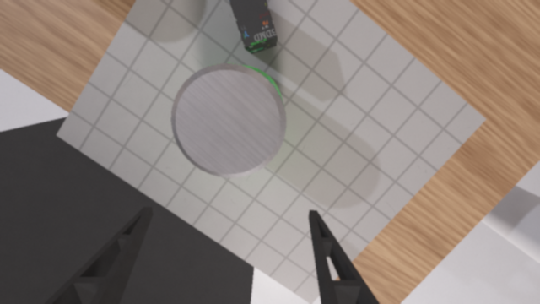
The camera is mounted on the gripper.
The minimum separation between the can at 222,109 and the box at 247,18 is 0.4 in.
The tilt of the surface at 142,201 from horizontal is 90 deg.
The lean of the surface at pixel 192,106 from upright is 90 deg.
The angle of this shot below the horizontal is 75 deg.
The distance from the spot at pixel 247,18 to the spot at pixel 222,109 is 2.7 in.
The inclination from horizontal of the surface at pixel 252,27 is 0 deg.
